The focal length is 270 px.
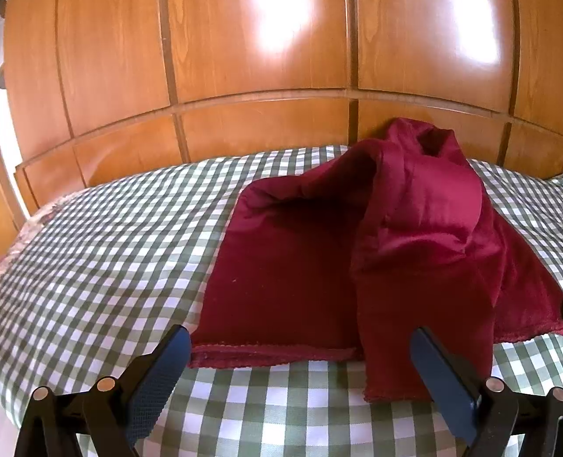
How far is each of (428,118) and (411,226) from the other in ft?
1.429

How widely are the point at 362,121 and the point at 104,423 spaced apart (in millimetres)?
596

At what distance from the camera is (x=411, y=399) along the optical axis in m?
0.129

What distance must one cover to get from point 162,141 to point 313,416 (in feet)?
2.146

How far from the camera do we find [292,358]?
0.571 ft

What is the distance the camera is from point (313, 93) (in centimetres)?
51.3

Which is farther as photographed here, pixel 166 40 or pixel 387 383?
pixel 166 40

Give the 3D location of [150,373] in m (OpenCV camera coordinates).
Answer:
(-0.043, 0.045, 0.069)

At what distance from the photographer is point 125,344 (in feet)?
0.620

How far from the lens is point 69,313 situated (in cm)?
21.9

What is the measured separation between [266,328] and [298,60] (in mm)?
512

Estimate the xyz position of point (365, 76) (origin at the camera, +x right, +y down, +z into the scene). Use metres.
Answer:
(0.165, -0.319, 0.473)

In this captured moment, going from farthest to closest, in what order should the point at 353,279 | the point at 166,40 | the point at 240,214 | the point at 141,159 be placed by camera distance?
the point at 141,159 → the point at 166,40 → the point at 240,214 → the point at 353,279

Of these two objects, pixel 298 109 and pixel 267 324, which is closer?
pixel 267 324

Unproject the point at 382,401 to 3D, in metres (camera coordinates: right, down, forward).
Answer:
(0.068, 0.116, 0.146)

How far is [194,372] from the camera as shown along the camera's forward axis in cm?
18.0

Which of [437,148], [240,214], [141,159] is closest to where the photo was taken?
[240,214]

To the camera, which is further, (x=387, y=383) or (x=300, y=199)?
(x=300, y=199)

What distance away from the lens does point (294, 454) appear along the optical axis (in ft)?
0.407

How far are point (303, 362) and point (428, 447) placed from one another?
11.3cm

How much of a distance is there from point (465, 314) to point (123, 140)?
780 mm

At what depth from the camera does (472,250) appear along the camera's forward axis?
0.220 m

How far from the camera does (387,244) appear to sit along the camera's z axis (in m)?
0.201
